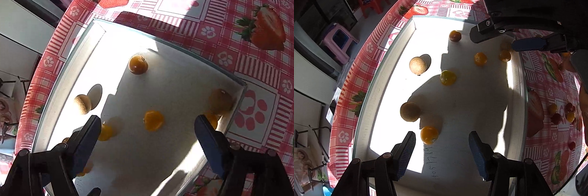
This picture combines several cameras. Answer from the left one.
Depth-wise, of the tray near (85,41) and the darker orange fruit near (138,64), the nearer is the darker orange fruit.
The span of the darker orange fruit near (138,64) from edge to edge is 2 cm.
